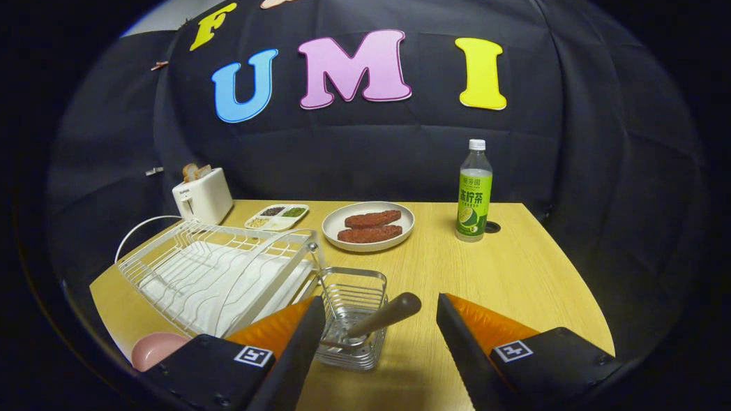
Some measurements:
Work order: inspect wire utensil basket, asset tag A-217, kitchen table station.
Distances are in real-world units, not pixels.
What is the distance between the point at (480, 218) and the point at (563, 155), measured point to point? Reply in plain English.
Best guess: 54.9 cm.
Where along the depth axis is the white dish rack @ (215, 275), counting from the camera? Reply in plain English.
The camera is 35.7 cm from the white dish rack @ (215, 275).
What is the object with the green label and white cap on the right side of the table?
A drink bottle
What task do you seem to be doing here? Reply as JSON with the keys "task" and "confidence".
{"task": "handling kitchen items on a table, possibly a dark-handled utensil in a wire basket", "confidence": "low"}
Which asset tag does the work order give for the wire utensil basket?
A-217
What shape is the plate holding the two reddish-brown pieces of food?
Round
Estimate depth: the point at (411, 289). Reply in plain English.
The depth is 30.7 cm.
